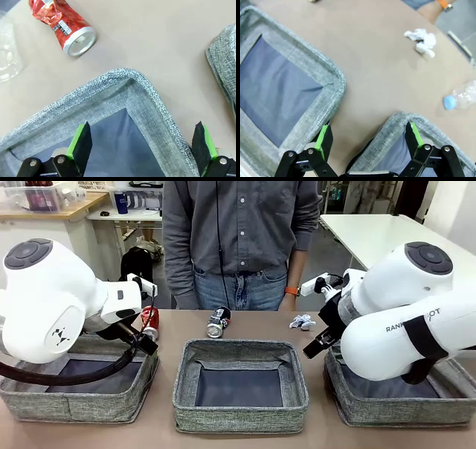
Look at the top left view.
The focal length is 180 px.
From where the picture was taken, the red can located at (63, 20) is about 215 millimeters away.
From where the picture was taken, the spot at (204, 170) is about 97 millimeters away.
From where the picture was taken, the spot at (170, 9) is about 237 millimeters away.
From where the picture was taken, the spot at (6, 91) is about 293 millimeters away.
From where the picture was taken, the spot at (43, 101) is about 271 millimeters away.
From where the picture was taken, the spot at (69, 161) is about 96 millimeters away.
